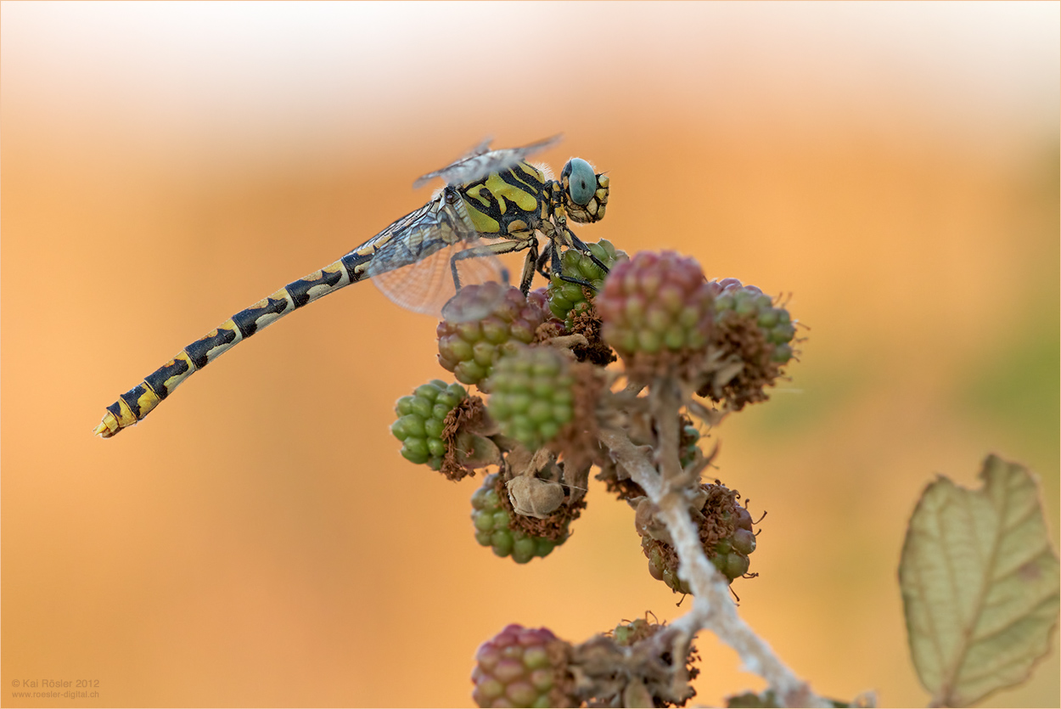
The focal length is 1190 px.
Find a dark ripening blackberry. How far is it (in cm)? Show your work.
Location: (747, 343)
Edges: (742, 407), (750, 285)
Apparent size = sqrt((750 - 742)**2 + (407 - 285)**2) = 122 px
True size ~ 1.1 cm
Depth = focal length * true size / apparent size = 1190 * 1.1 / 122 = 10.7 cm
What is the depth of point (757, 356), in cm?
10.4
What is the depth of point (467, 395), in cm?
12.3
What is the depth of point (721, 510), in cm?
11.6
